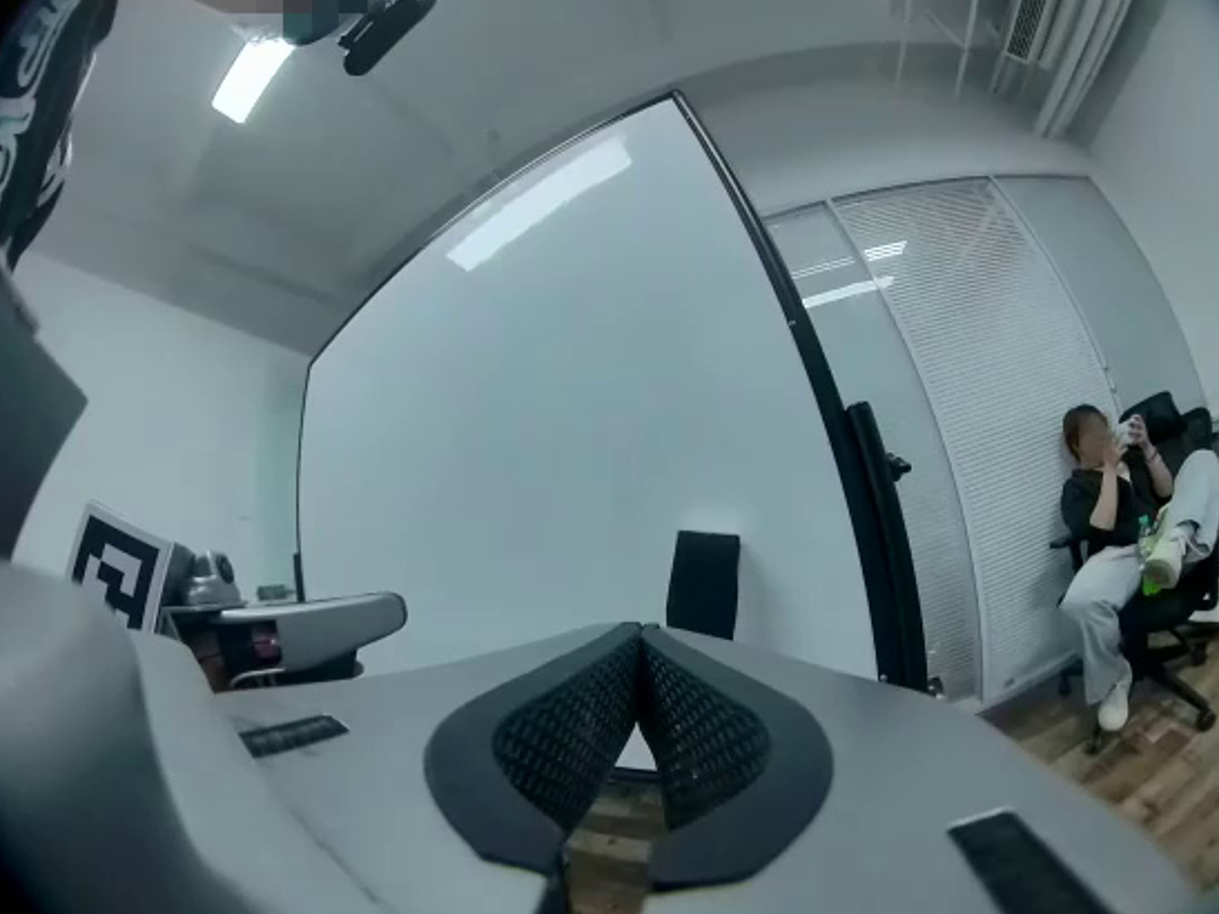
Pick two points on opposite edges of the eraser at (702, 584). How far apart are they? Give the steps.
Real size ≈ 5.4 cm
Edges: (670, 582), (739, 587)
Apparent size = √((739 − 670)² + (587 − 582)²) = 69 px
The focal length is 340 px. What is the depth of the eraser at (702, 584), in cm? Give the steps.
Distance from the camera = focal length × real size / apparent size = 340 × 5.4 / 69 = 26.6 cm
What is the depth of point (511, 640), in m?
0.339
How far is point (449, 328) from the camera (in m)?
0.457
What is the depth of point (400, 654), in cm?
41.2
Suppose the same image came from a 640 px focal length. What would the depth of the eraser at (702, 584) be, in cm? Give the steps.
Distance from the camera = focal length × real size / apparent size = 640 × 5.4 / 69 = 50.1 cm
